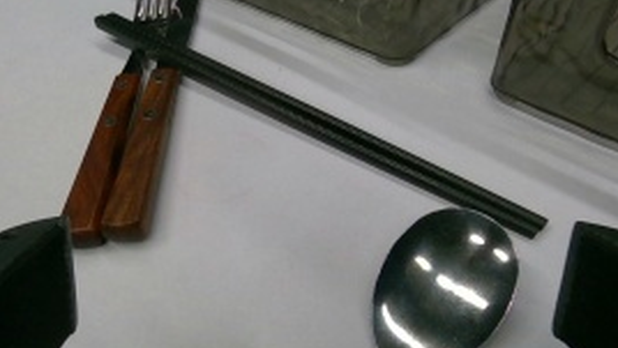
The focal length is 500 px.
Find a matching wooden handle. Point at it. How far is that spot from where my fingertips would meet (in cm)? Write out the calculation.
Where the fingertips would meet: at (302, 225), depth ≈ 11.2 cm
Matching wooden handle: at (125, 224), depth ≈ 17.2 cm
Forward = object depth - fingertip depth = 17.2 - 11.2 = 6.0 cm
Right of the fingertips ≈ -5.6 cm
Down from the fingertips ≈ 0.3 cm
Straight-line distance = √(forward² + right² + down²) = √(6.0² + (-5.6)² + 0.3²) = 8.2 cm
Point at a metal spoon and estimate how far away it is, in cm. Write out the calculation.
Position in the image: (448, 277)
Edges: (373, 298), (504, 315)
Apparent span = √((504 - 373)² + (315 - 298)²) = 132 px
Real span ≈ 3.5 cm
Distance from the camera = focal length · real span / apparent span = 500 · 3.5 / 132 = 13.3 cm
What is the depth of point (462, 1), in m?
0.237
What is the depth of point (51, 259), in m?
0.077
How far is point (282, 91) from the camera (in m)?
0.229
